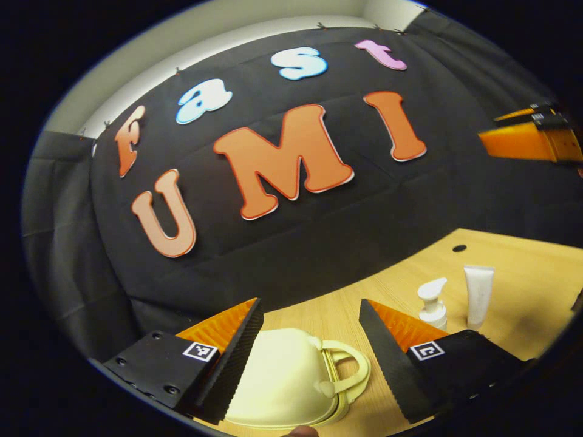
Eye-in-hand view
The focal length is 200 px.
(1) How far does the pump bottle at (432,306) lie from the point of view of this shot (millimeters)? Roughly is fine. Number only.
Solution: 199
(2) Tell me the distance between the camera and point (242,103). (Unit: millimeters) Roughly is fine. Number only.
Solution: 581
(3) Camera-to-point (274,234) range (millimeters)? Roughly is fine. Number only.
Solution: 643
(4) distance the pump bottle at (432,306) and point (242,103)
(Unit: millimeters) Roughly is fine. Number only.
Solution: 830
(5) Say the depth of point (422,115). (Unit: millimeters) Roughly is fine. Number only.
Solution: 531
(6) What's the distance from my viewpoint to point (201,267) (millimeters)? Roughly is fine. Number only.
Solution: 677
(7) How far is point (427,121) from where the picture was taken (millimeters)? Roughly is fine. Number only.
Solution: 534
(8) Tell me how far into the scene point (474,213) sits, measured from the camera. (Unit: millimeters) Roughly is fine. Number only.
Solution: 568
